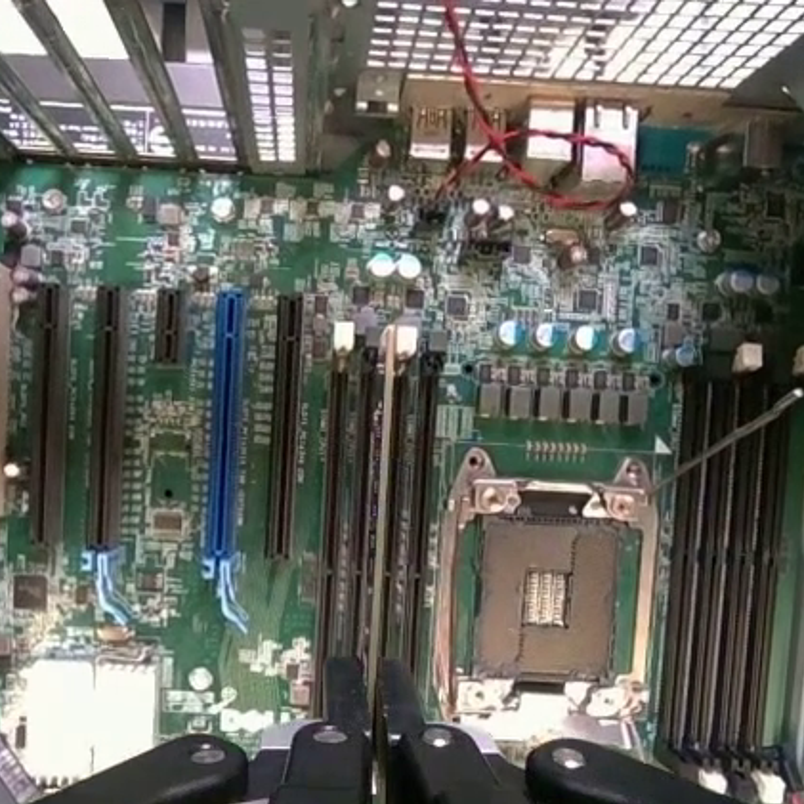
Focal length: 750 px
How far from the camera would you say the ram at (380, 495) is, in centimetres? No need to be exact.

Around 26 centimetres

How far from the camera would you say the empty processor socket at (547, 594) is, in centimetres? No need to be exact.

Around 27 centimetres

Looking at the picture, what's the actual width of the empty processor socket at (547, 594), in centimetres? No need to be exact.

Around 5 centimetres

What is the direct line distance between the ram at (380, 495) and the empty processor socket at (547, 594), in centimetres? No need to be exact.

Around 7 centimetres

